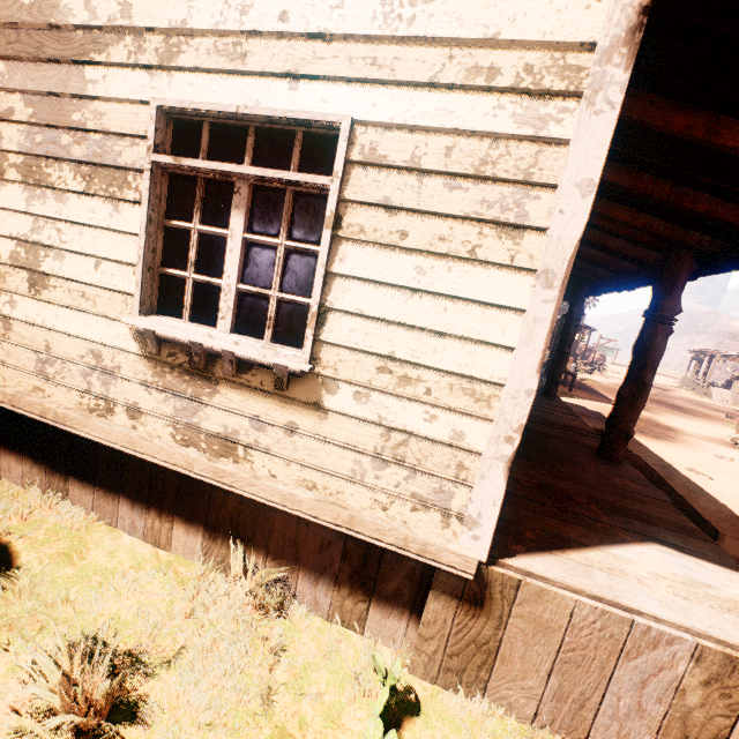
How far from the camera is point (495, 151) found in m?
1.96

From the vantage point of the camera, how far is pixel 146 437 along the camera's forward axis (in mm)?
2795

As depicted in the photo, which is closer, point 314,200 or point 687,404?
point 314,200

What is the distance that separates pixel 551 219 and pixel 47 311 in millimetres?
3688

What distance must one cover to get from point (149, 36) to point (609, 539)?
4.74 m

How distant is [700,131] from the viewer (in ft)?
7.97

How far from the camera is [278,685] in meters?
2.25

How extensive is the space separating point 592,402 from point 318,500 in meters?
16.3

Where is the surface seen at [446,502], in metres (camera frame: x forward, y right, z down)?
(2.28, 0.47, 0.82)

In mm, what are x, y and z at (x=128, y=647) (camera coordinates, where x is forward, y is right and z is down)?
(2314, -1508, 1739)

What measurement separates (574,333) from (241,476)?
795 centimetres

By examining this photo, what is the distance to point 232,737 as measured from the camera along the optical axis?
1.96 metres

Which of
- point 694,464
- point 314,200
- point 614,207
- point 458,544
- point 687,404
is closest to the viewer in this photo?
point 458,544

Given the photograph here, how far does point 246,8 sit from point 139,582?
3858 mm

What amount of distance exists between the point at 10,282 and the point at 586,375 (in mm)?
30284

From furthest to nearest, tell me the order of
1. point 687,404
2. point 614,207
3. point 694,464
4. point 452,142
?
point 687,404
point 694,464
point 614,207
point 452,142

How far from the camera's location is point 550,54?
6.04 feet

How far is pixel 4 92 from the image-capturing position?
279 cm

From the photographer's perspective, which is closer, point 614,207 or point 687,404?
point 614,207

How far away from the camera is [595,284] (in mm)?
7848

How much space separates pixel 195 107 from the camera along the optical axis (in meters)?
2.34

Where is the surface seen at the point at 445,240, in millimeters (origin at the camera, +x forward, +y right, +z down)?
(2082, 426, -725)
